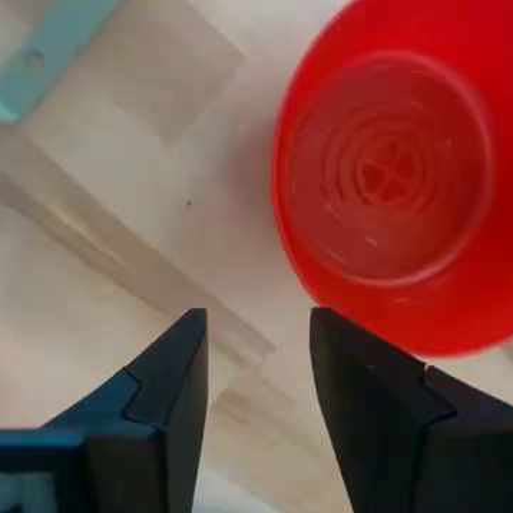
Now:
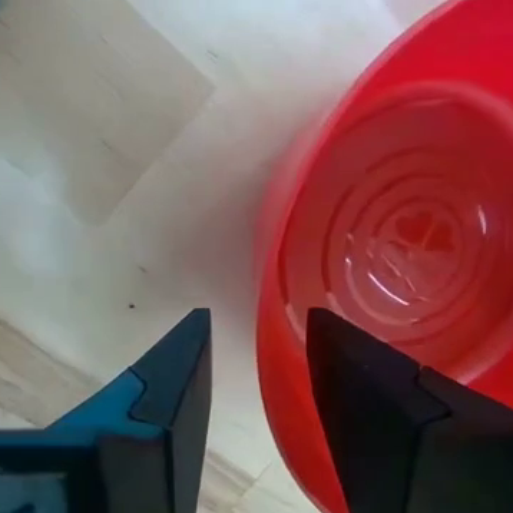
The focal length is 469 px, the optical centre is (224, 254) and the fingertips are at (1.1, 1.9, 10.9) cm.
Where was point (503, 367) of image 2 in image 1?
[466, 257]
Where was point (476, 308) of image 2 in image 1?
[440, 218]
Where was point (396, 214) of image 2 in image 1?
[370, 145]
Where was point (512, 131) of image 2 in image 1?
[451, 86]
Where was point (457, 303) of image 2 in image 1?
[425, 210]
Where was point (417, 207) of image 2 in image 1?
[385, 139]
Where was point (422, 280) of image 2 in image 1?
[396, 191]
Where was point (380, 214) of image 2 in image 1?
[358, 145]
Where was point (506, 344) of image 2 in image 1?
[465, 245]
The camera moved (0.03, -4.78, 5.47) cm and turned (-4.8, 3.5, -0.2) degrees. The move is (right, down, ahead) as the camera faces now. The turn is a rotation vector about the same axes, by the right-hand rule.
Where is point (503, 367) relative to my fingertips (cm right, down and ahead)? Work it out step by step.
In image 1: (466, 257)
Lens distortion: small
Corrected for the turn = (466, 257) rotated by (4.8, -3.5, 0.2) degrees = (431, 219)
Disparity in y = 219 − 367 = -148 px
Pixels from centre = 219 − 254 = -35 px
Depth = (focal length × move down − pixels from centre × move ahead) ÷ disparity = (469 × (-4.78) − (-35) × 5.47) ÷ (-148) = (-2241.82 − (-191.45)) ÷ (-148) = -2050.37 ÷ (-148) = 13.9 cm
Right of the camera = (x − centre x) × depth ÷ focal length = (503 − 224) × 13.9 ÷ 469 = 8.3 cm
Down from the camera = (y − centre y) × depth ÷ focal length = (367 − 254) × 13.9 ÷ 469 = 3.3 cm
Offset = (right, down, depth) − fingertips = (8.3, 3.3, 13.9) − (1.1, 1.9, 10.9) = (7.2, 1.4, 3.0) cm
Between the fingers? no
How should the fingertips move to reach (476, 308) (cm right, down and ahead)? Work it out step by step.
In image 1: (440, 218)
Lens distortion: small
Corrected for the turn = (440, 218) rotated by (4.8, -3.5, 0.2) degrees = (408, 180)
Disparity in y = 180 − 308 = -128 px
Pixels from centre = 180 − 254 = -74 px
Depth = (focal length × move down − pixels from centre × move ahead) ÷ disparity = (469 × (-4.78) − (-74) × 5.47) ÷ (-128) = (-2241.82 − (-404.78)) ÷ (-128) = -1837.04 ÷ (-128) = 14.4 cm
Right of the camera = (x − centre x) × depth ÷ focal length = (476 − 224) × 14.4 ÷ 469 = 7.7 cm
Down from the camera = (y − centre y) × depth ÷ focal length = (308 − 254) × 14.4 ÷ 469 = 1.7 cm
Offset = (right, down, depth) − fingertips = (7.7, 1.7, 14.4) − (1.1, 1.9, 10.9) = (6.6, -0.2, 3.5) cm
Between the fingers? no
